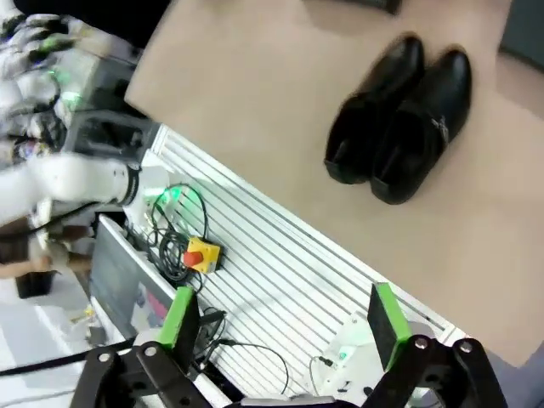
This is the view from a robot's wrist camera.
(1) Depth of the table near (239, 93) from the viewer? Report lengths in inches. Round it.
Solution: Looks like 24 in.
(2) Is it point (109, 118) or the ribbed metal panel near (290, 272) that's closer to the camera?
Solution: Pretty sure it's the ribbed metal panel near (290, 272).
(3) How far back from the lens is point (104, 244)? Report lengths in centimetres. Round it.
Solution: It's roughly 104 cm from the lens.
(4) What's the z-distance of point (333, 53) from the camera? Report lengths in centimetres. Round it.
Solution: Its depth is about 50 cm.
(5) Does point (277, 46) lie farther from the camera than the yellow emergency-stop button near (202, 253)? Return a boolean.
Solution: false
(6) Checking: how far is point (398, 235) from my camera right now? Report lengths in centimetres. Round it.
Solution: That's 44 cm.
